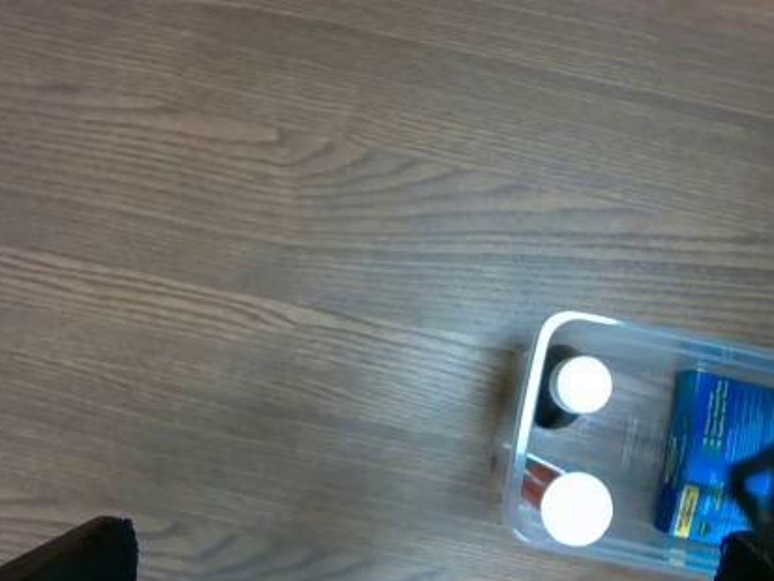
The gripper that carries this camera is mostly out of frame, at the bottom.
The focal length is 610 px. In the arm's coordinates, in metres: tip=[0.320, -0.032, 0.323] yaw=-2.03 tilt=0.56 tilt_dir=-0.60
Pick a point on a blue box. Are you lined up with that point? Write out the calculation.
Blue box: pixel (735, 415)
Where the gripper would land: (378, 435)
Error right in the picture: about 0.238 m
Error up in the picture: about 0.016 m
Picture right, in the arm's axes = (cos(yaw), sin(yaw)) = (cos(-2.03), sin(-2.03)) = (-0.443, -0.896)
Picture up, in the arm's axes = (-sin(yaw), cos(yaw)) = (0.896, -0.443)
Move = error right * picture right + error up * picture up = 0.238 * (-0.443, -0.896) + 0.016 * (0.896, -0.443) = (-0.091, -0.220) m
Goal = tip + move = (0.320, -0.032) + (-0.091, -0.220) = (0.229, -0.252) m
Length of the move = sqrt((-0.091)^2 + (-0.220)^2) = 0.238 m
Lined up (within 0.02 m)? 0.238 >= 0.02, so no
